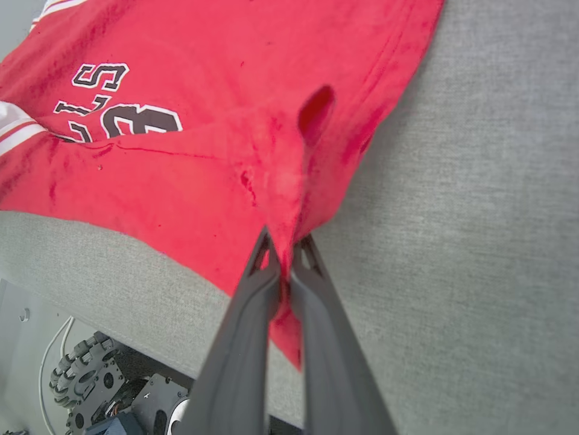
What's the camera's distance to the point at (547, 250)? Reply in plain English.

Approximately 11.6 centimetres.

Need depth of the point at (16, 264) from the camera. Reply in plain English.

27.2 centimetres or so.

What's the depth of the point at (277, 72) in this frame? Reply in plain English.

Depth: 16.1 centimetres.

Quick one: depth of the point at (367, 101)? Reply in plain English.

Roughly 13.9 centimetres from the viewpoint.

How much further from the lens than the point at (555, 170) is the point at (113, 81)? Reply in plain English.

I'd say 10.7 centimetres.

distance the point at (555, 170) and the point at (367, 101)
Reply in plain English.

I'd say 8.2 centimetres.

